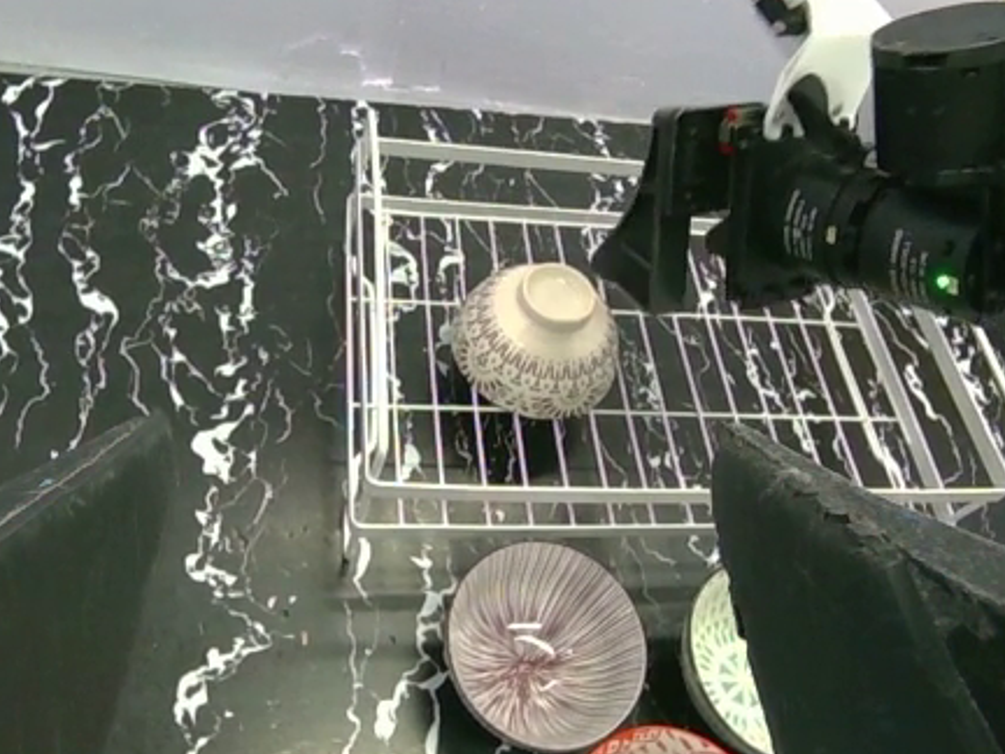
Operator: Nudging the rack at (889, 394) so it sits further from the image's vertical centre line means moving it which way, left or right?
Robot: right
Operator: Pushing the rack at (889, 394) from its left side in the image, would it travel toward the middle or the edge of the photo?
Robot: the edge
